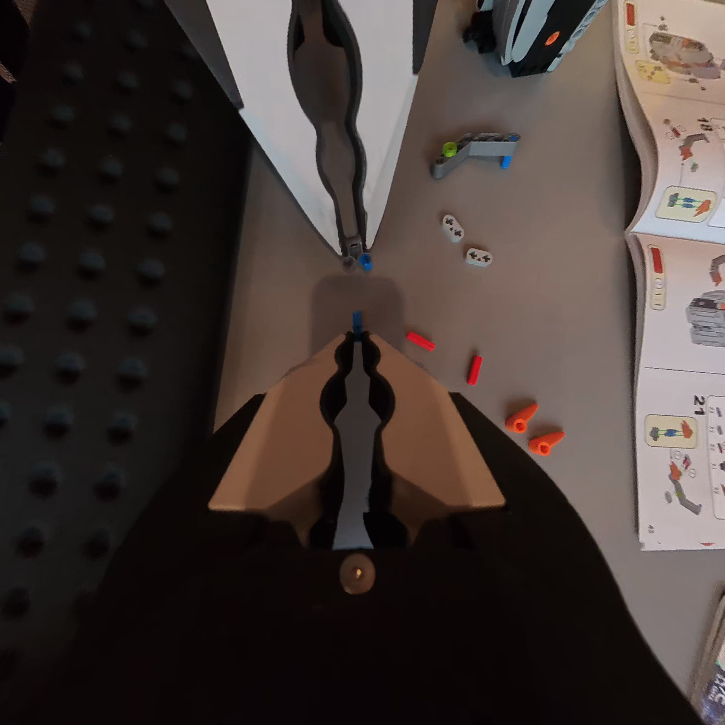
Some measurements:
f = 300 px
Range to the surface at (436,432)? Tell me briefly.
Somewhere near 3.2 inches.

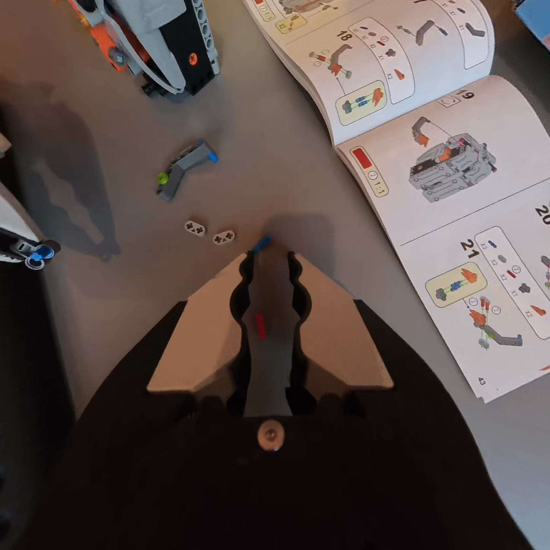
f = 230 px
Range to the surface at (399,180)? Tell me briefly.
Somewhere near 6.0 inches.

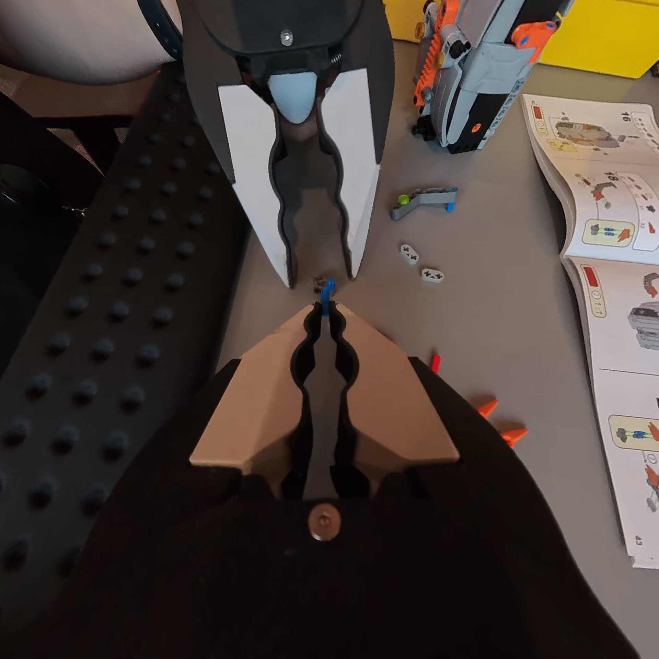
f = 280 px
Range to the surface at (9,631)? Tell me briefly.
Somewhere near 4.1 inches.

